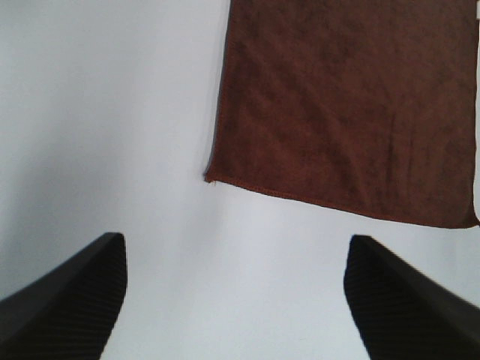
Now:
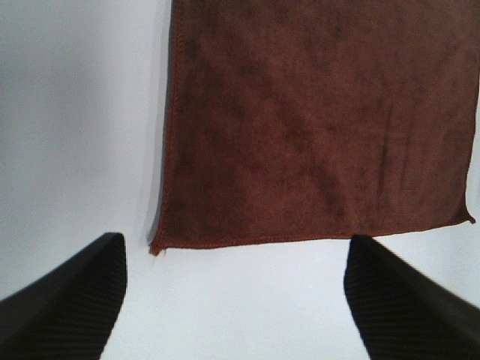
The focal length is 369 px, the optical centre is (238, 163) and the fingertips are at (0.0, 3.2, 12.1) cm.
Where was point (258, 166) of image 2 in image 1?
[285, 137]
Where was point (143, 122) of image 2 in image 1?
[205, 90]
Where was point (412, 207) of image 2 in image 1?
[421, 202]
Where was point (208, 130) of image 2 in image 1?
[249, 103]
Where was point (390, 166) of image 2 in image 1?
[396, 162]
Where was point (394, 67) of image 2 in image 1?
[394, 84]
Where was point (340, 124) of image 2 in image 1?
[351, 119]
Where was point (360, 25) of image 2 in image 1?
[364, 49]
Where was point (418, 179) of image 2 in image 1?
[424, 179]
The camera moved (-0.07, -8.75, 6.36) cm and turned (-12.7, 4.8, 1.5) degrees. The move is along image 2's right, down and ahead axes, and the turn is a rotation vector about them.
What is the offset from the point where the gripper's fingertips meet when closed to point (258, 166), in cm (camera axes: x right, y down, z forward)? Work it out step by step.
Match in image 1: (285, 137)
Lens distortion: small
Without the rotation = (285, 137) rotated by (12.7, -4.8, -1.5) degrees = (253, 52)
Shift in y = 52 − 166 = -114 px
Pixels from centre = 52 − 163 = -111 px
Depth = (focal length × move down − pixels from centre × move ahead) ÷ shift = (369 × (-8.75) − (-111) × 6.36) ÷ (-114) = (-3228.75 − (-705.96)) ÷ (-114) = -2522.79 ÷ (-114) = 22.1 cm
Right of the camera = (x − centre x) × depth ÷ focal length = (258 − 238) × 22.1 ÷ 369 = 1.2 cm
Down from the camera = (y − centre y) × depth ÷ focal length = (166 − 163) × 22.1 ÷ 369 = 0.2 cm
Offset = (right, down, depth) − fingertips = (1.2, 0.2, 22.1) − (0.0, 3.2, 12.1) = (1.2, -3.0, 10.0) cm
Between the fingers? no
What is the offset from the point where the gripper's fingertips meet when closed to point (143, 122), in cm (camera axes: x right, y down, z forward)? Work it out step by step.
Match in image 1: (205, 90)
Lens distortion: small
Without the rotation = (205, 90) rotated by (12.7, -4.8, -1.5) degrees = (167, -1)
Shift in y = -1 − 122 = -123 px
Pixels from centre = -1 − 163 = -164 px
Depth = (focal length × move down − pixels from centre × move ahead) ÷ shift = (369 × (-8.75) − (-164) × 6.36) ÷ (-123) = (-3228.75 − (-1043.04)) ÷ (-123) = -2185.71 ÷ (-123) = 17.8 cm
Right of the camera = (x − centre x) × depth ÷ focal length = (143 − 238) × 17.8 ÷ 369 = -4.6 cm
Down from the camera = (y − centre y) × depth ÷ focal length = (122 − 163) × 17.8 ÷ 369 = -2.0 cm
Offset = (right, down, depth) − fingertips = (-4.6, -2.0, 17.8) − (0.0, 3.2, 12.1) = (-4.6, -5.2, 5.7) cm
Between the fingers? no
